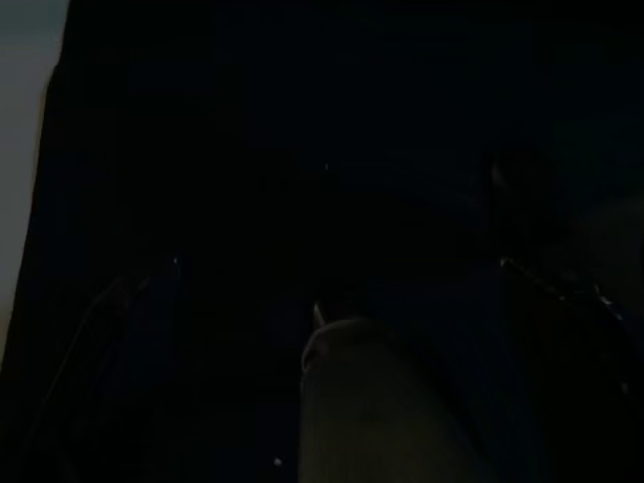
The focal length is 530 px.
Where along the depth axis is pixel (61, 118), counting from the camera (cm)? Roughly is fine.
62 centimeters
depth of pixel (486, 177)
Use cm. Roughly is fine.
66 centimeters
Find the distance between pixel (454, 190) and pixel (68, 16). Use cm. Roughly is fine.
50 centimeters
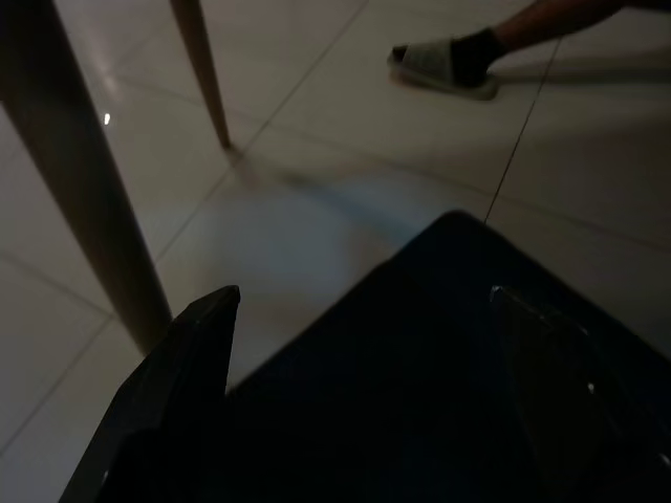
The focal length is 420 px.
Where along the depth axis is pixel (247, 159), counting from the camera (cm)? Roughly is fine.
105 centimeters
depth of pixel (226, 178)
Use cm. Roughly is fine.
104 centimeters
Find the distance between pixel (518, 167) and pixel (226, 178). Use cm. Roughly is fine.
69 centimeters
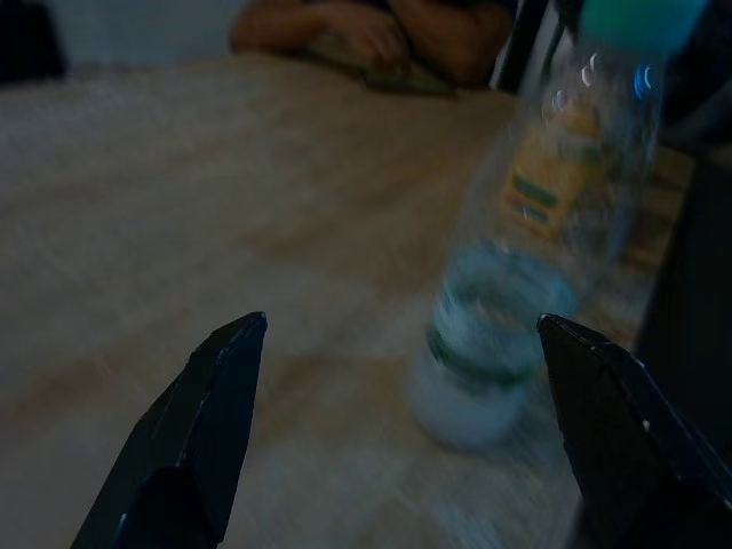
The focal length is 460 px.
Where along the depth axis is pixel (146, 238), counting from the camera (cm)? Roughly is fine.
38 centimeters
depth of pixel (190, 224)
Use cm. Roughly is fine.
40 centimeters
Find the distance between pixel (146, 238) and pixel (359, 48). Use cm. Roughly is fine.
50 centimeters
